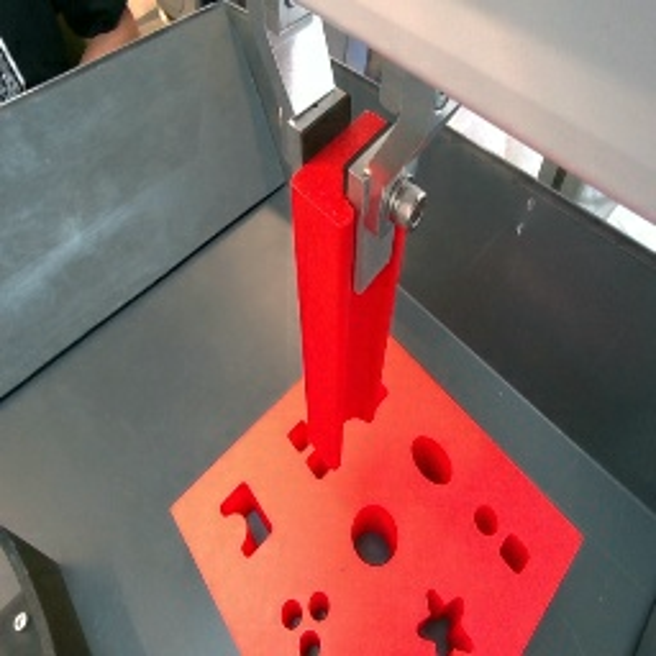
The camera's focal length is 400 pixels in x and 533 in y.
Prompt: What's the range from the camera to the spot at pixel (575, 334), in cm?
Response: ~35.6 cm

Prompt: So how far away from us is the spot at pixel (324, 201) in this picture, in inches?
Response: ~5.1 in

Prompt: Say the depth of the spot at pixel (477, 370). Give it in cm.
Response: ~43.2 cm

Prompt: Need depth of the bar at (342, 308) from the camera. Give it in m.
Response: ~0.152 m

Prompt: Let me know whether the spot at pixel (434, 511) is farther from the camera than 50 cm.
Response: nope

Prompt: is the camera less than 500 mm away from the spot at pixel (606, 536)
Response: yep

